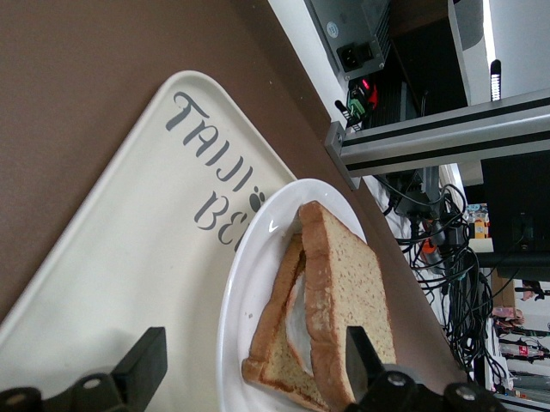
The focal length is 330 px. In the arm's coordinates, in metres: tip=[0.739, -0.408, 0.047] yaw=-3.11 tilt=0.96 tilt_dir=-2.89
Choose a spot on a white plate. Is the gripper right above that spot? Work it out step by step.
White plate: at (266, 239)
Spot straight below the gripper: (216, 327)
Error right in the image ≈ 0.059 m
Error up in the image ≈ 0.047 m
Image right, in the arm's axes = (cos(yaw), sin(yaw)) = (cos(-3.11), sin(-3.11)) = (-1.000, -0.032)
Image up, in the arm's axes = (-sin(yaw), cos(yaw)) = (0.032, -1.000)
Move = error right × image right + error up × image up = 0.059 × (-1.000, -0.032) + 0.047 × (0.032, -1.000) = (-0.057, -0.049) m
Goal = tip + move = (0.739, -0.408) + (-0.057, -0.049) = (0.682, -0.457) m
Distance to move = √((-0.057)² + (-0.049)²) = 0.075 m
Lined up (within 0.02 m)? 0.075 ≥ 0.02, so no
